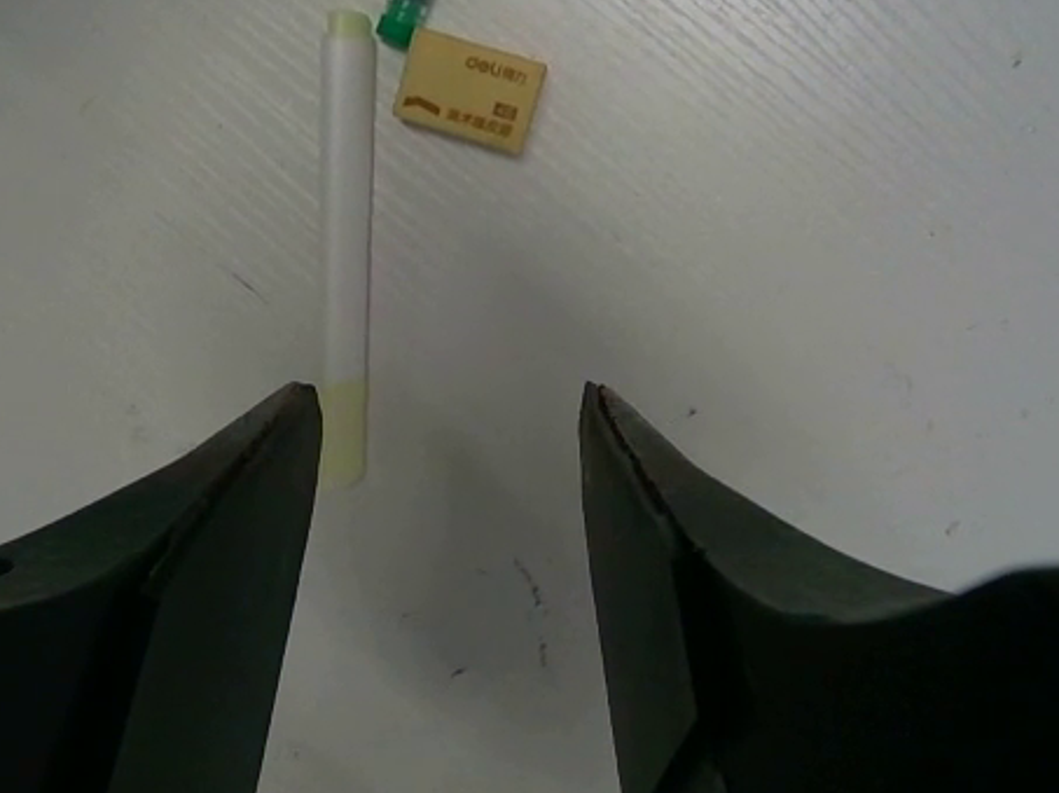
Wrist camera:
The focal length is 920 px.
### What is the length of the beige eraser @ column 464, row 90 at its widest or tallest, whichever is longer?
Around 1.3 in

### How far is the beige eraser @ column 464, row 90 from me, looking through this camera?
Around 8.6 in

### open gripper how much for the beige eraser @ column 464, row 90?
Around 0.8 in

